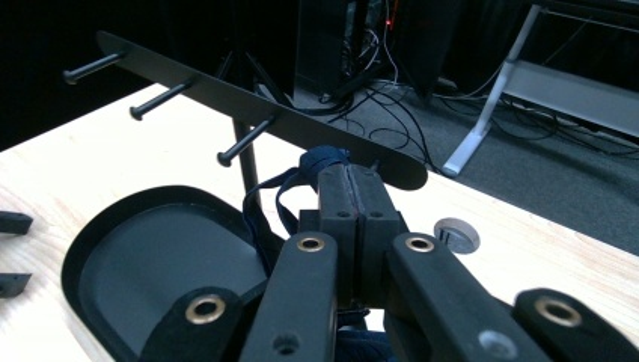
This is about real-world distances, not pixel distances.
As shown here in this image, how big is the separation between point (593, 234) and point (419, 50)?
1.063 meters

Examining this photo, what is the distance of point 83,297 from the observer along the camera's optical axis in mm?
291

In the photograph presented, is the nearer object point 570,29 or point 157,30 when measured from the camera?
point 157,30

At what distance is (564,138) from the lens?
1.635 metres

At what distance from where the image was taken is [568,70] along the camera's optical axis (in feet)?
5.077

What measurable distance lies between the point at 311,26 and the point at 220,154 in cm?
147.5

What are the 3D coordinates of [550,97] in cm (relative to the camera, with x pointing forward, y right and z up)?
(133.6, 95.3, 34.3)

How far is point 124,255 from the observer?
0.327 meters

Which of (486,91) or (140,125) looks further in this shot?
(486,91)

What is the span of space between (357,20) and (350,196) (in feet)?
5.807

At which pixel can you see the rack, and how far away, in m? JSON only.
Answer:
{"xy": [249, 97], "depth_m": 0.188}

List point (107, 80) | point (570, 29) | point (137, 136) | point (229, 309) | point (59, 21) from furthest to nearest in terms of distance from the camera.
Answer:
1. point (570, 29)
2. point (107, 80)
3. point (59, 21)
4. point (137, 136)
5. point (229, 309)

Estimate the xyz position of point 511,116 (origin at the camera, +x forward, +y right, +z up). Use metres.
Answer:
(1.753, 1.037, 0.343)

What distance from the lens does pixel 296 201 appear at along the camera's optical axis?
0.392 meters

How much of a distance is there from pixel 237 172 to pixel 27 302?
0.776 ft

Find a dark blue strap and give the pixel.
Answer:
[302,177]

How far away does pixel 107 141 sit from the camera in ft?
1.515

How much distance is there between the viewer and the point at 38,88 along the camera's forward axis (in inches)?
35.58

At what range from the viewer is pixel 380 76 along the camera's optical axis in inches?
75.85
